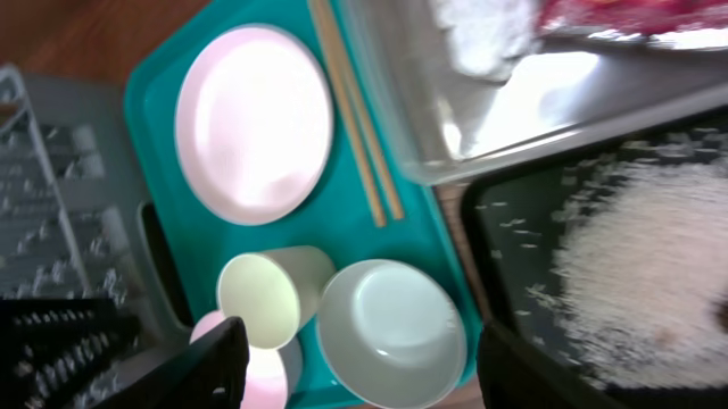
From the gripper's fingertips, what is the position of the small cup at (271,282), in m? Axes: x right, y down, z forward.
(-0.069, 0.026, 0.189)
